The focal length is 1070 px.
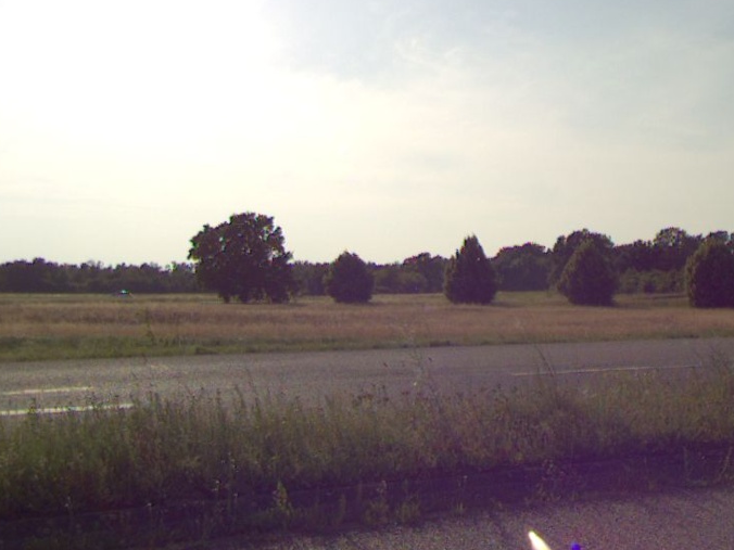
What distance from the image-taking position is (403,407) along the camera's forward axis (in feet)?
25.9

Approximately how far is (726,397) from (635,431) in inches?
60.2

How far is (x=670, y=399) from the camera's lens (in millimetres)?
8265

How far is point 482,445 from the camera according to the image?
6.98 m

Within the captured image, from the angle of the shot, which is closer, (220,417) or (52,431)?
(52,431)

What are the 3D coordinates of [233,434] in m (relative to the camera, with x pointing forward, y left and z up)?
(6.73, 0.83, -0.96)

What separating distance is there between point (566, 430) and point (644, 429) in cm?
63

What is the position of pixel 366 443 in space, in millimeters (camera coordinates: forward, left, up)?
(6907, -3, -1036)

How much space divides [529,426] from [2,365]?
8122mm

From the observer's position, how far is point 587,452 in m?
7.27

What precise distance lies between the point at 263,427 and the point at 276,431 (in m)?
0.17

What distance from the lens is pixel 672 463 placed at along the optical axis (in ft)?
24.2

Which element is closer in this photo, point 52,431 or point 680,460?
point 52,431

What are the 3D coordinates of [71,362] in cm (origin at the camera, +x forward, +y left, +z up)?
(1378, 375, -107)

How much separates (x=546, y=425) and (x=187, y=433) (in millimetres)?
2540

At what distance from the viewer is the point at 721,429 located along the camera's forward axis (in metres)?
8.05

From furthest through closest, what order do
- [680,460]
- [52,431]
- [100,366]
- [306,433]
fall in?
[100,366] > [680,460] > [306,433] > [52,431]

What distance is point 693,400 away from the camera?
8394 mm

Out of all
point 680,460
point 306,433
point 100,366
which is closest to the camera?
point 306,433

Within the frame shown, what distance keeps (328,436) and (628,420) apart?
2.32m

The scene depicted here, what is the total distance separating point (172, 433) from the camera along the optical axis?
6.49m

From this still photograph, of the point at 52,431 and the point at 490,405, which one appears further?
the point at 490,405

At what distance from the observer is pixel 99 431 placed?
6.15m
